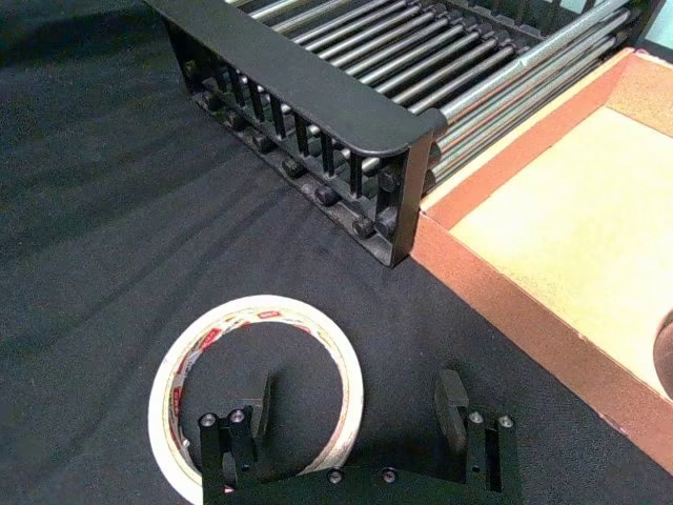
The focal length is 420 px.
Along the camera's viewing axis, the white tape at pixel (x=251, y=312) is 19.9 centimetres out.
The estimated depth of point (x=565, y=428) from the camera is 17.1 centimetres.
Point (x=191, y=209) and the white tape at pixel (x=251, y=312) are 8.9 centimetres apart.
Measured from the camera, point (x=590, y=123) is 27.8 centimetres away.
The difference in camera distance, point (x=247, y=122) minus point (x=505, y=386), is 10.1 centimetres.
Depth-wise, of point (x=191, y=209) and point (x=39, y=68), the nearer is point (x=191, y=209).
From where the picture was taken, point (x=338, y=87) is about 16.8 centimetres away.
